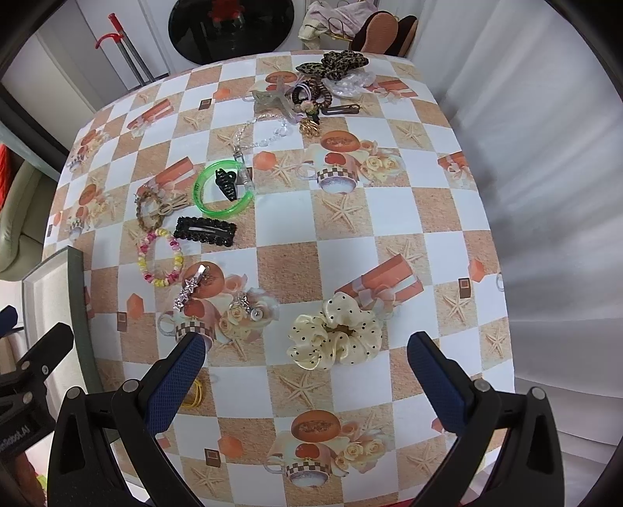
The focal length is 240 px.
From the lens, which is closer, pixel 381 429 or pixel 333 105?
pixel 381 429

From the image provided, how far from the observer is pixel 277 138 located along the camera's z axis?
0.951 feet

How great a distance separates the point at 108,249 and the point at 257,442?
1.054ft

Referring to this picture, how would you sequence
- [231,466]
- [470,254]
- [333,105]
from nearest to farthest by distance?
[231,466]
[470,254]
[333,105]

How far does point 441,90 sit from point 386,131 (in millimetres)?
409

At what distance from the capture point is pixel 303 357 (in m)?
0.200

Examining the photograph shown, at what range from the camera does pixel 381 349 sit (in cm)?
24.2

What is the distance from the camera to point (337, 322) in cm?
21.0

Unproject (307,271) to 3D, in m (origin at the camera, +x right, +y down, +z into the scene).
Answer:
(0.002, 0.005, 0.256)

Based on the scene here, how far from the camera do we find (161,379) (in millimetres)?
69

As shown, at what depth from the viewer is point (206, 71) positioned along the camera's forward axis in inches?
12.46

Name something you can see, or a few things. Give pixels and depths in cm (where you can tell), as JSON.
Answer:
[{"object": "white curtain", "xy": [545, 195]}, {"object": "cream dotted scrunchie", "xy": [337, 337], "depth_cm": 21.9}]

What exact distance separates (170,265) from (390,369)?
0.281 m

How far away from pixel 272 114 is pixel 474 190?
322 millimetres

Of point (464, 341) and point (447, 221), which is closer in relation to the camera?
point (464, 341)

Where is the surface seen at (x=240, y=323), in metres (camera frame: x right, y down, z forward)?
(-0.069, 0.061, 0.244)

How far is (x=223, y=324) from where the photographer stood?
0.243 m

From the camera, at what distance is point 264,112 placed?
0.983 feet
